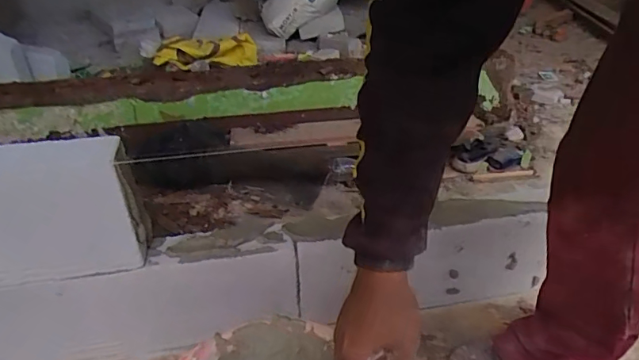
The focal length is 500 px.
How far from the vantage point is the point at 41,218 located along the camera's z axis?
3.286 feet

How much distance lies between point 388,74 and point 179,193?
0.991m

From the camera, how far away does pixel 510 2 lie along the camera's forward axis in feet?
1.351

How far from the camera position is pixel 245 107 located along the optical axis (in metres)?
1.489

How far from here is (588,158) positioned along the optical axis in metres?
0.542

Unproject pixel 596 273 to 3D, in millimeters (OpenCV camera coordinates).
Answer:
(362, 123, 647)

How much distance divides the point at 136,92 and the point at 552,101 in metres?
1.452

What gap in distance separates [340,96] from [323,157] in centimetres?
24.8

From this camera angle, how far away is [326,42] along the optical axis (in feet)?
7.876

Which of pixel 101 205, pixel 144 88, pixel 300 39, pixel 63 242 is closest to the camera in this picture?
pixel 63 242

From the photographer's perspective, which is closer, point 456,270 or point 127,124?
point 456,270

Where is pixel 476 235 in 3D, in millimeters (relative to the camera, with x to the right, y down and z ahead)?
(284, 101, 899)

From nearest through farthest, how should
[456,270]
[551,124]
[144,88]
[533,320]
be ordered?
[533,320]
[456,270]
[144,88]
[551,124]

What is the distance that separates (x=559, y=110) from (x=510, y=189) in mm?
655

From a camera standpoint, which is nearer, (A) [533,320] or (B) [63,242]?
(A) [533,320]

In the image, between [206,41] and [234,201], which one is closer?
[234,201]

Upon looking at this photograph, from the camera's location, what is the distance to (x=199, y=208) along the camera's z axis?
4.128 ft

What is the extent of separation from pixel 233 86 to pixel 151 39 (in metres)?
1.156

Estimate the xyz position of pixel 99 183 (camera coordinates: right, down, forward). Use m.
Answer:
(-0.572, 0.009, 1.287)

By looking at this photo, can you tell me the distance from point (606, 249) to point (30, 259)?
0.991m

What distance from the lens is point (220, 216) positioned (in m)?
1.251

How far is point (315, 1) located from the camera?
2.323 metres

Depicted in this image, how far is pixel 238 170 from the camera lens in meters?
1.346
